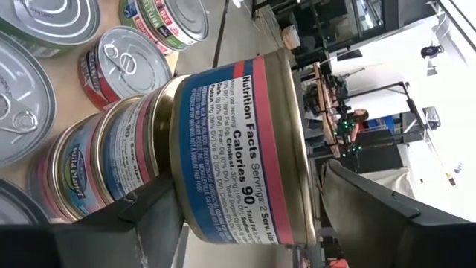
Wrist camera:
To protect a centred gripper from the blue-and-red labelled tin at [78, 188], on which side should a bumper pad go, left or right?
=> left
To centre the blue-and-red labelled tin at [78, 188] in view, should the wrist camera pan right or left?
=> left
